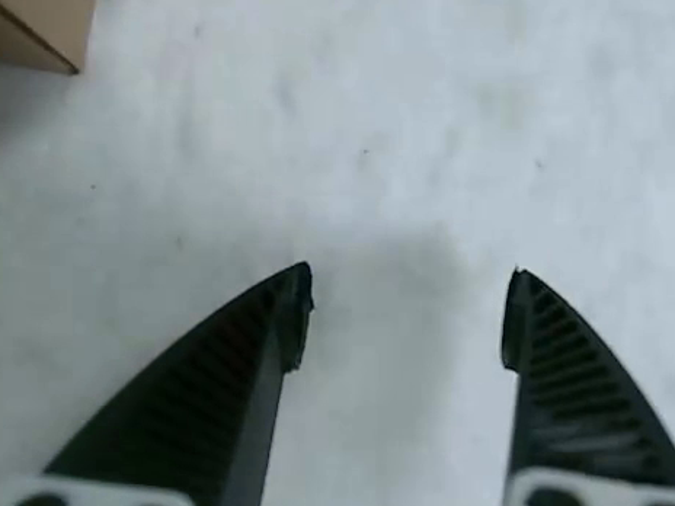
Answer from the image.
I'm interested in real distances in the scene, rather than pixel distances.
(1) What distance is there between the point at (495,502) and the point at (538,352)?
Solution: 68 mm
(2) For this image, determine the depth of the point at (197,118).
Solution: 159 mm
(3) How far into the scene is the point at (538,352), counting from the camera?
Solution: 109 mm
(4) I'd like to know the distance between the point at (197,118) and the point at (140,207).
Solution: 25 mm
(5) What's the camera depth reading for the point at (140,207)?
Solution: 157 mm
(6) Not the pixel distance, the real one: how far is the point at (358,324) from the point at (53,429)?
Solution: 73 mm
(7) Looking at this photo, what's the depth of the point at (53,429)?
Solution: 154 mm
